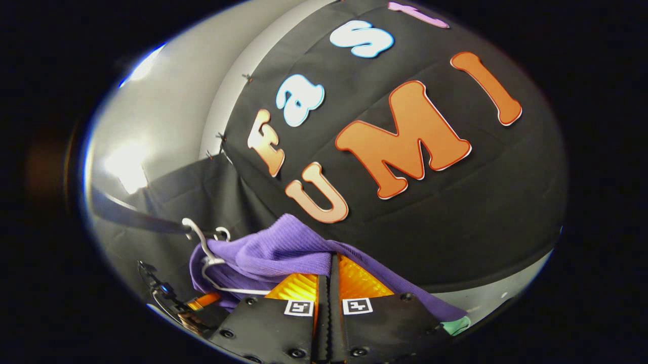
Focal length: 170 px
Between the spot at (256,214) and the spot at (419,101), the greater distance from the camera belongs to the spot at (256,214).
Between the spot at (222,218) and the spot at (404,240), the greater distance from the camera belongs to the spot at (222,218).
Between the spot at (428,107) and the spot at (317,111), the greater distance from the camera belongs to the spot at (317,111).
